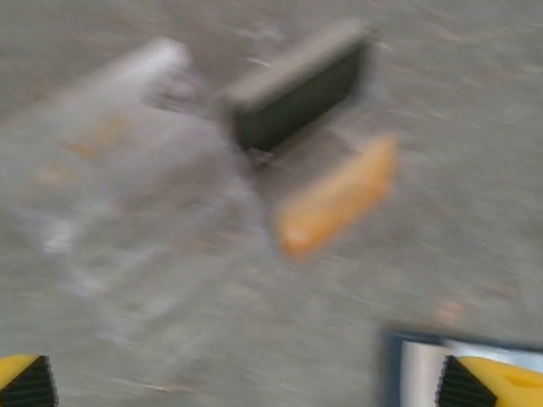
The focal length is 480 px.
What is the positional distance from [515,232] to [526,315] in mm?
56

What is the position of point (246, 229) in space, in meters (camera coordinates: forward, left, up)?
(0.277, 0.014, -0.015)

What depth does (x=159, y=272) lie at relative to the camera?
0.28m

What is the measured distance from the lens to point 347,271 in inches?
12.05

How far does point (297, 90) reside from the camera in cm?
23.4

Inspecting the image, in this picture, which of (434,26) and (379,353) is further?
(434,26)

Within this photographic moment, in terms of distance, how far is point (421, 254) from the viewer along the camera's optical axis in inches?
12.56

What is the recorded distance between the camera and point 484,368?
85mm

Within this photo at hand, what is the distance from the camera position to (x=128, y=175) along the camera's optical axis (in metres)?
0.21

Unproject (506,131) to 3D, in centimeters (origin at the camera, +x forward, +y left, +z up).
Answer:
(36.3, -17.2, 5.3)

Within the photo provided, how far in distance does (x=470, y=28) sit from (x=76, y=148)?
0.33 meters

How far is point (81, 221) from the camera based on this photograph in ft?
0.68

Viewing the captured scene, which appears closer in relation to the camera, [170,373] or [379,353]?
[170,373]

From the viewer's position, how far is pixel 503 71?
38.1 cm

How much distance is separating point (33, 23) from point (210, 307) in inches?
9.12

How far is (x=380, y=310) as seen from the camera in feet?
0.99

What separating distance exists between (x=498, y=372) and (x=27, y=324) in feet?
0.83

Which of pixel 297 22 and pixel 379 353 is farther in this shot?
pixel 297 22

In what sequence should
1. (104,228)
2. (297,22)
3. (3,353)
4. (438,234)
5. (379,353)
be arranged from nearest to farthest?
(104,228)
(3,353)
(379,353)
(438,234)
(297,22)

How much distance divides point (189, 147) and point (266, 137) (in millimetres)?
39

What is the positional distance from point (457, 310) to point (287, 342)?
0.11 m

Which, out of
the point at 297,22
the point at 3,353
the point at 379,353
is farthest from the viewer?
the point at 297,22

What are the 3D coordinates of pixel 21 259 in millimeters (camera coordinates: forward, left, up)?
(273, 147, -33)
